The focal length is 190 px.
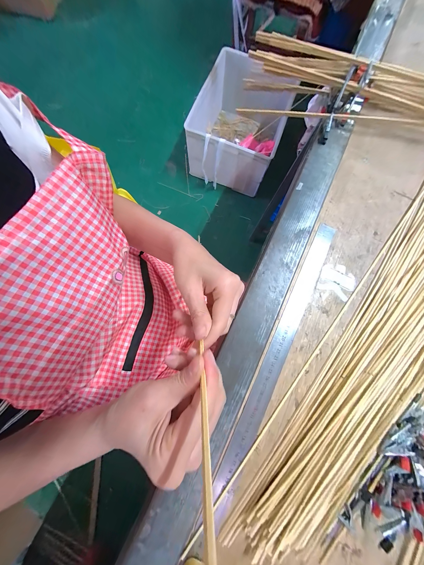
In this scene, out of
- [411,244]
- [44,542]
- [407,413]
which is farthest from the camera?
[44,542]

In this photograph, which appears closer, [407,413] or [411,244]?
[407,413]

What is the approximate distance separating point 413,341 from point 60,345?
1.460 feet

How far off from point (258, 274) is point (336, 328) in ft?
0.464

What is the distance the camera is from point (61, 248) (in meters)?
0.189

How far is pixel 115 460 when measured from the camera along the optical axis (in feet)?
2.847

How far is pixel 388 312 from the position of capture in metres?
0.281

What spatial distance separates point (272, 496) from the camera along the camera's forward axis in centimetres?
22.0

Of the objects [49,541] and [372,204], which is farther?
[49,541]

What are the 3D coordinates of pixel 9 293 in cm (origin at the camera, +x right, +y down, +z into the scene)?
(-16.9, 0.9, 15.7)

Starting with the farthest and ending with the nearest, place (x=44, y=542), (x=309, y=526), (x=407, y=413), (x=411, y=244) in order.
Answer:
(x=44, y=542) → (x=411, y=244) → (x=407, y=413) → (x=309, y=526)

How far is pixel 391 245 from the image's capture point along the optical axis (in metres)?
0.309

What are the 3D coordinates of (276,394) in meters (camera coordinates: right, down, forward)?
(0.089, 0.155, 0.260)

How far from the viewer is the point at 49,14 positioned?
112.5 centimetres

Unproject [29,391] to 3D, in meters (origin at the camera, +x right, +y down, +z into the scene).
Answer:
(-0.172, 0.103, 0.177)

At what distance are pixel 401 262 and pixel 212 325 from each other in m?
0.330

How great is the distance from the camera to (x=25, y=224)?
0.543 ft

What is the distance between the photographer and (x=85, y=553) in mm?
706

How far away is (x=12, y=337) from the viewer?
0.163 m

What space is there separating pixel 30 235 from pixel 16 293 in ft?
0.172

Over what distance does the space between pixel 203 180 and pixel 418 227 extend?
3.174 feet

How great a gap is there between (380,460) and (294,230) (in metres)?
0.329

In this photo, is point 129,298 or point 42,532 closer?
point 129,298
